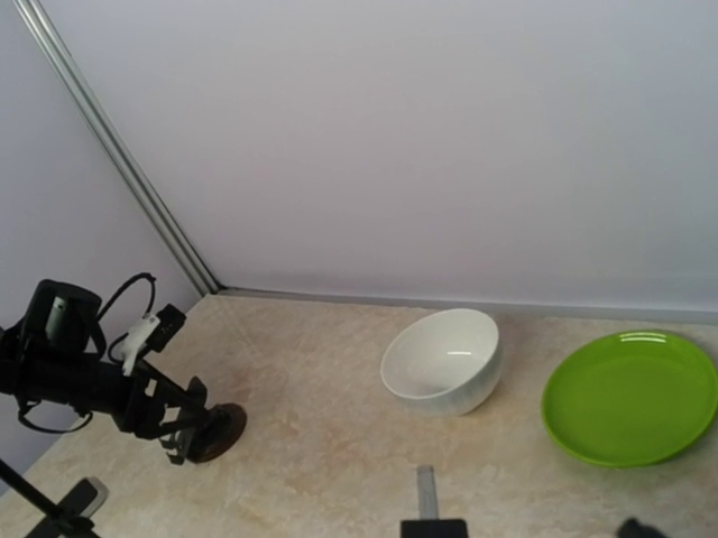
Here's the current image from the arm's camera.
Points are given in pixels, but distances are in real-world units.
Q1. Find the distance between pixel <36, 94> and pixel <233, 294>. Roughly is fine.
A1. 50 cm.

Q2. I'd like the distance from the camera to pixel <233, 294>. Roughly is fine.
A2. 104 cm.

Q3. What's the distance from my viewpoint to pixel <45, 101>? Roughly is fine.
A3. 89 cm.

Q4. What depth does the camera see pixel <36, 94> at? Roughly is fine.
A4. 88 cm.

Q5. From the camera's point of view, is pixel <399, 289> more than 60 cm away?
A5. Yes.

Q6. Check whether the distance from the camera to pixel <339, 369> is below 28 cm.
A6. No.

